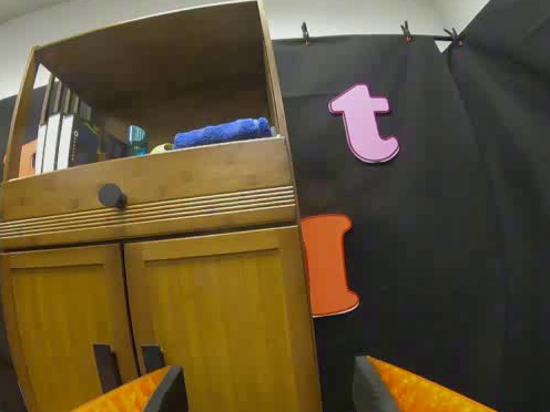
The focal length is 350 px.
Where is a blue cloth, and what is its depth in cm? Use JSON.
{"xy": [243, 130], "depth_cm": 61.3}
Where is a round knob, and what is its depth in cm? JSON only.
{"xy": [110, 196], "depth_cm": 53.3}
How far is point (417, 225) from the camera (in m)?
0.961
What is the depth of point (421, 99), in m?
1.049
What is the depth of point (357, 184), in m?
1.001
